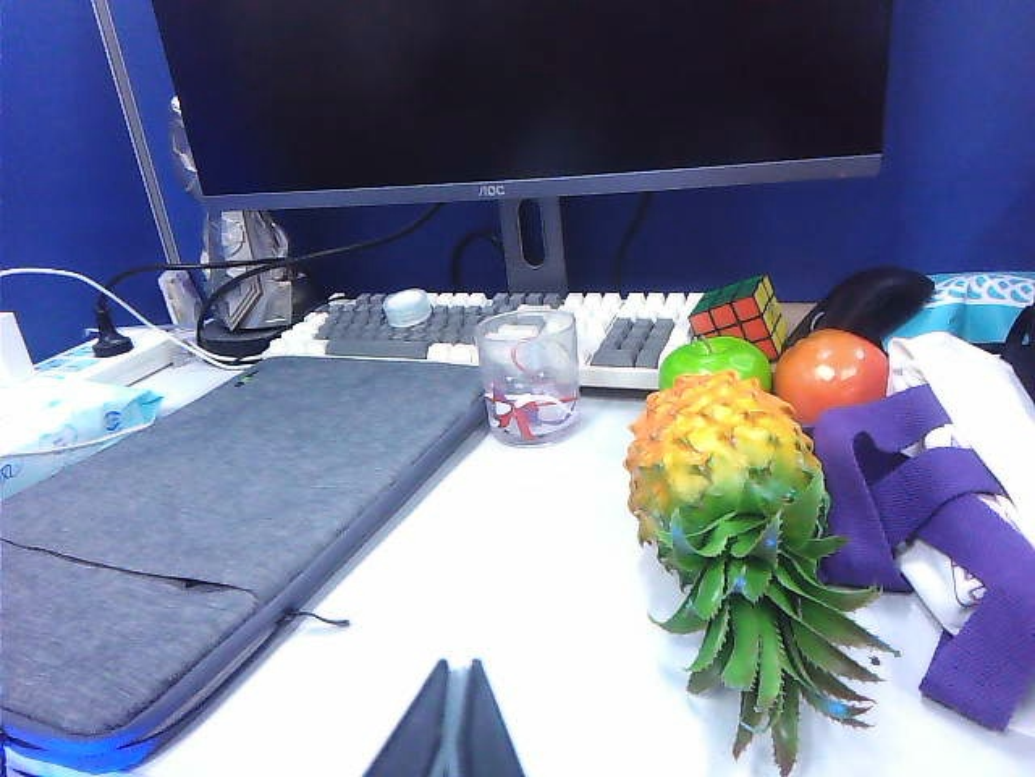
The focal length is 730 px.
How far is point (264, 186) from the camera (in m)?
0.717
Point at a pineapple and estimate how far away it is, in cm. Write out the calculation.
Pixel: (715, 455)
Opposite edges: (667, 388), (807, 703)
Span in the image = √((807 − 667)² + (703 − 388)²) = 345 px
Real span ≈ 16.6 cm
Distance from the camera = focal length × real span / span in the image = 730 × 16.6 / 345 = 35.1 cm
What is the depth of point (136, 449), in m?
0.582
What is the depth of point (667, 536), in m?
0.354
